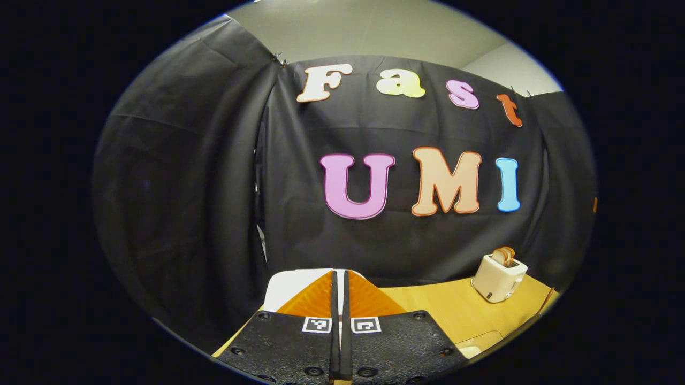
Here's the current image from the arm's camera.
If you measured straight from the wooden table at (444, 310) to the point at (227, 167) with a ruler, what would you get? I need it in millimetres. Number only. 978
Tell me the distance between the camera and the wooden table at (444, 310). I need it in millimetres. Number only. 380
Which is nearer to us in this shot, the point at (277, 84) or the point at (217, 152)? point at (217, 152)
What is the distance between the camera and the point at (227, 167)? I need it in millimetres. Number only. 525
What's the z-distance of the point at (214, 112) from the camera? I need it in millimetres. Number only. 397
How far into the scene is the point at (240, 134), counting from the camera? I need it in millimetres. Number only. 567
